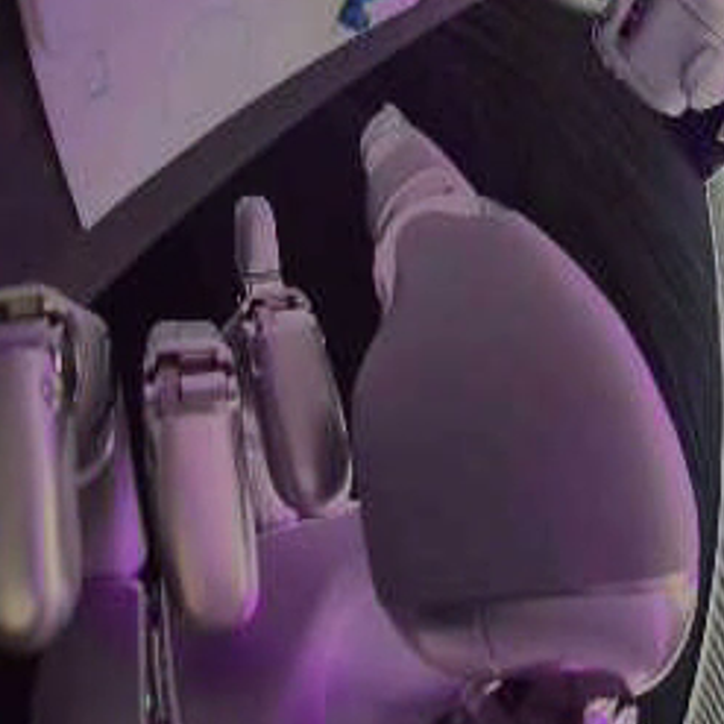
pixel (57, 268) z-depth:
7 in
pixel (230, 130) distance from lens:
10 in
spatial distance pixel (33, 238) to pixel (104, 10):
4 in
pixel (60, 33) depth from viewpoint:
3 in
sensor-to-pixel (33, 238) distance:
6 in
